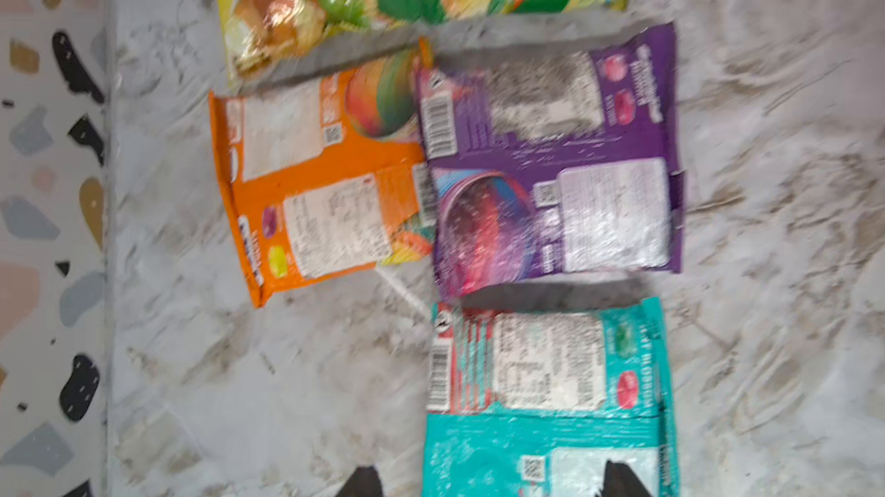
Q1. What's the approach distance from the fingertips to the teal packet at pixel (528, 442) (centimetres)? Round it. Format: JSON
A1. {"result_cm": 10}

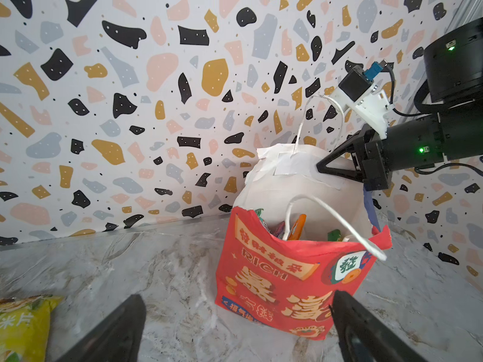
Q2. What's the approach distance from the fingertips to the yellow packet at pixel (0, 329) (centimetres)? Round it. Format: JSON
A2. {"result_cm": 10}

